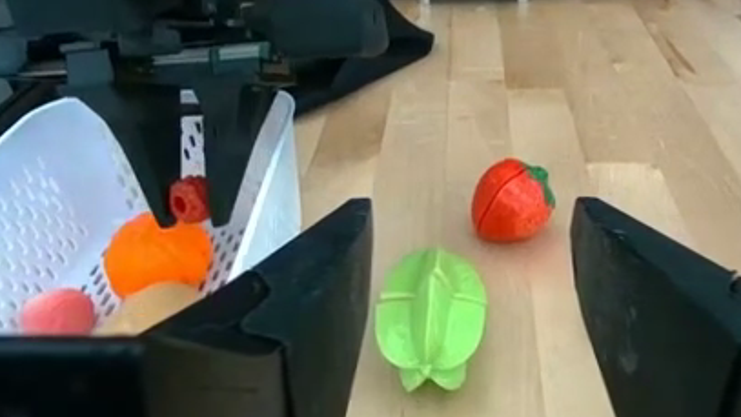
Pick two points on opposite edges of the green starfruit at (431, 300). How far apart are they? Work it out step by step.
Real size ≈ 6.2 cm
Endpoints: (431, 248), (431, 383)
Size in the image = 383 - 248 = 135 px
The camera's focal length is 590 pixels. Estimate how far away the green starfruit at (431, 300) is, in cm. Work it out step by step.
Distance from the camera = focal length * real size / size in the image = 590 * 6.2 / 135 = 27.1 cm
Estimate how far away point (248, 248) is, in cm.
23.2
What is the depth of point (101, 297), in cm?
31.3
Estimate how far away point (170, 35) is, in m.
0.246
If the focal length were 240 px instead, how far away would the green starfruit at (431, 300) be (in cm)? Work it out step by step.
Distance from the camera = focal length * real size / size in the image = 240 * 6.2 / 135 = 11.0 cm
